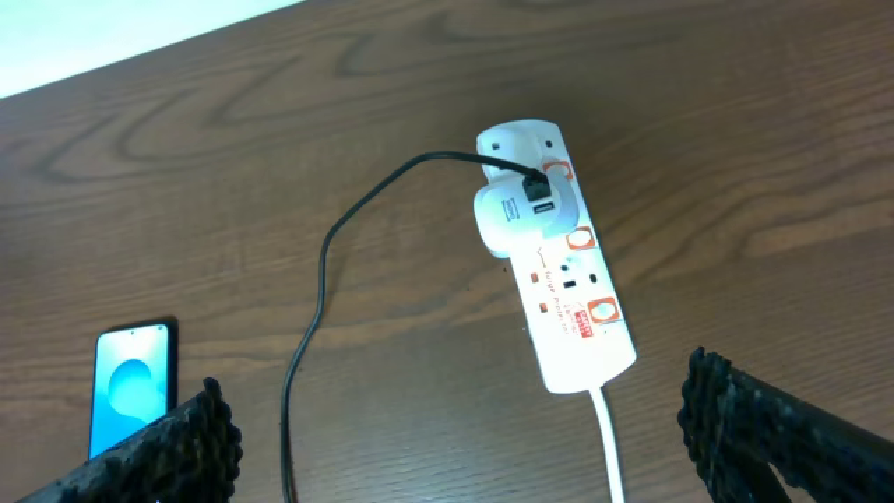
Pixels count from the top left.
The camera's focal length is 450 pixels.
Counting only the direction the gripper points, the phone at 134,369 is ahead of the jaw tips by 23.0 centimetres.
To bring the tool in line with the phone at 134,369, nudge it left.
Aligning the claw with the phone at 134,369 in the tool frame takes 26.3 centimetres left and 17.9 centimetres down.
